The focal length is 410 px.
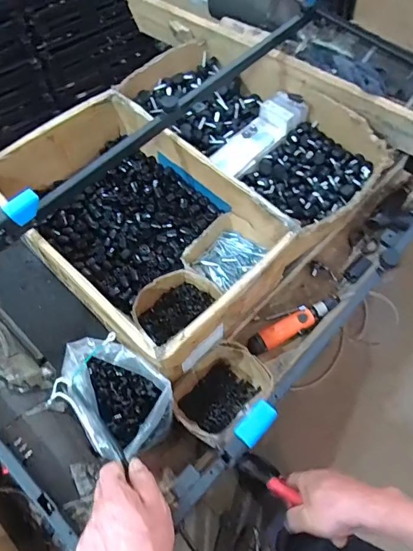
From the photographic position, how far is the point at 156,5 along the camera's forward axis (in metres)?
1.049

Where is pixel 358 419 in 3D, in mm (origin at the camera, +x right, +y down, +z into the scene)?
(570, 539, 1550)

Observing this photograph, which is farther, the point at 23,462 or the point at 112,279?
the point at 112,279

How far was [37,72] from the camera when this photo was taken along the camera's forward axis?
1390 mm

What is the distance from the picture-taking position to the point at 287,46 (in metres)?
1.021

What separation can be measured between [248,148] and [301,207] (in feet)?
0.648

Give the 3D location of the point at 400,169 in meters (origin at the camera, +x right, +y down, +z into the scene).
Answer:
(0.510, -0.278, 1.085)

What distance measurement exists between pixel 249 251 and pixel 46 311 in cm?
43.7

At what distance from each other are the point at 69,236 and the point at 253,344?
441 mm

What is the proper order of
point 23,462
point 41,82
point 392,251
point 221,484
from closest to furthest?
point 23,462 → point 392,251 → point 221,484 → point 41,82

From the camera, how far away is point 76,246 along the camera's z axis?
0.863 m

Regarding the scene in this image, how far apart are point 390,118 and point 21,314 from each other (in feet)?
2.901

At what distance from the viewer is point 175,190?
35.55 inches

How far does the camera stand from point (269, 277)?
756 millimetres

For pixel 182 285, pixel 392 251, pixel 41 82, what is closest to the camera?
pixel 392 251

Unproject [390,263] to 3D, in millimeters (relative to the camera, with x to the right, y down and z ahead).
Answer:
(278, -18, 623)

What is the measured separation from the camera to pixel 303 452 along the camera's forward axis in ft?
5.078

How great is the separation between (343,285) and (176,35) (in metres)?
0.768

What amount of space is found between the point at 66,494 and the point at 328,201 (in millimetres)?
726

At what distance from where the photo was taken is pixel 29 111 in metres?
1.911

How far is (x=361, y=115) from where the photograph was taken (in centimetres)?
93.4

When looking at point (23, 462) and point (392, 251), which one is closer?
point (23, 462)

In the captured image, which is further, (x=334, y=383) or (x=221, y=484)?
(x=334, y=383)
